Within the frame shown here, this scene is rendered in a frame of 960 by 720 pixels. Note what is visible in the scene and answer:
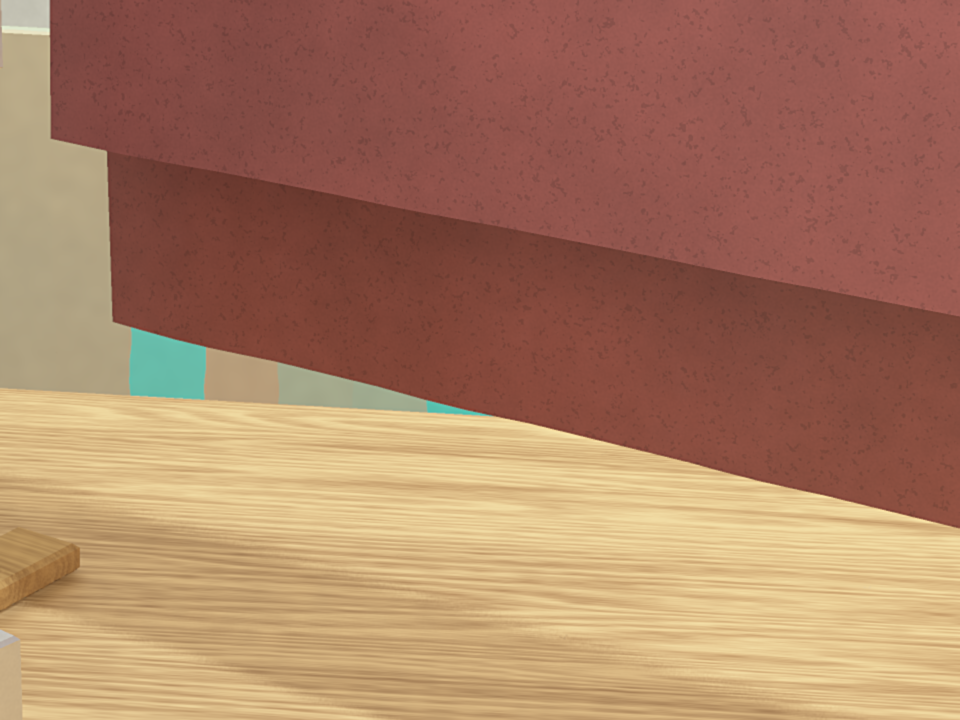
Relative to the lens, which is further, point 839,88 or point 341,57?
point 341,57

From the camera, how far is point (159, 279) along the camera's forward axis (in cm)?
61.8

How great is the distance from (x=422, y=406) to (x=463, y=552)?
0.383m

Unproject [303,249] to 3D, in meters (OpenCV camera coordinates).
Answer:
(-0.052, -0.032, 0.589)

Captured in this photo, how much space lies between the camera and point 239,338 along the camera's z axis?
610mm

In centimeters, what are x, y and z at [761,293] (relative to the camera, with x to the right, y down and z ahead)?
(7.3, -1.7, 52.0)

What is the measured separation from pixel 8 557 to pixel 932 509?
371 millimetres

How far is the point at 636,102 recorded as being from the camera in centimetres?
49.6

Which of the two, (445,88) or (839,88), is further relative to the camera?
(445,88)

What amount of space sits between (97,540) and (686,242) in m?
0.367

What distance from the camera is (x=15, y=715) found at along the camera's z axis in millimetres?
465

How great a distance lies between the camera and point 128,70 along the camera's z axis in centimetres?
56.9

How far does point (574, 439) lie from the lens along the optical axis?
91.6 cm

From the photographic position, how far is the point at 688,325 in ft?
1.752

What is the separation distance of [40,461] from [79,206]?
0.311 m

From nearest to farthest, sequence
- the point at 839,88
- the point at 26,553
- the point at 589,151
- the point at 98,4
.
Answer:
the point at 839,88 < the point at 589,151 < the point at 98,4 < the point at 26,553

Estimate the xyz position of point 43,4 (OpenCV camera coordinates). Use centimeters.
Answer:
(-73.2, -59.6, 338.0)

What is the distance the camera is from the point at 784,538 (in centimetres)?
82.3

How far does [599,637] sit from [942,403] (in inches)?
10.02

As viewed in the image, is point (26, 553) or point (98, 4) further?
point (26, 553)

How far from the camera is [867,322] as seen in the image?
1.669ft

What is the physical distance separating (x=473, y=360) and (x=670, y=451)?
0.063 metres

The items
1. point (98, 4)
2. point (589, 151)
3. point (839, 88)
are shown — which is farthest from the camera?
point (98, 4)
